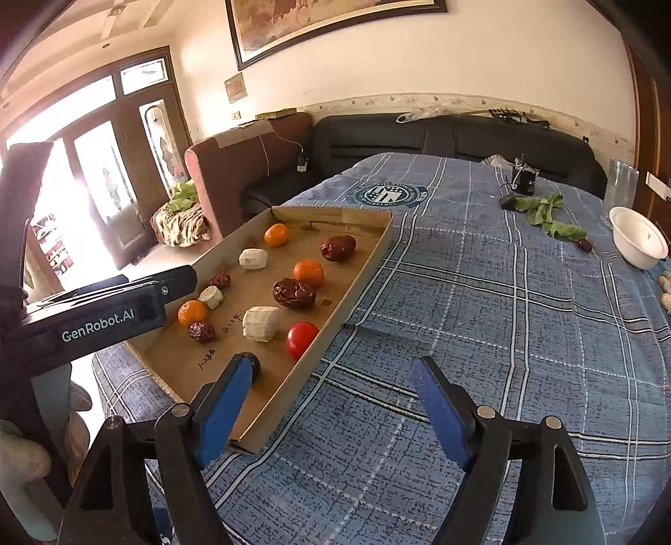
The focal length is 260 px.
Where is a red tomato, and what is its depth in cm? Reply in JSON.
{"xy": [304, 332], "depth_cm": 19.8}
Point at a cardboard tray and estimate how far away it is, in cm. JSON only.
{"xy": [180, 364], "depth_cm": 21.7}
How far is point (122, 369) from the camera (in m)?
0.211
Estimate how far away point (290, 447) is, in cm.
15.5
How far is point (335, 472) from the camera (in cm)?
13.8
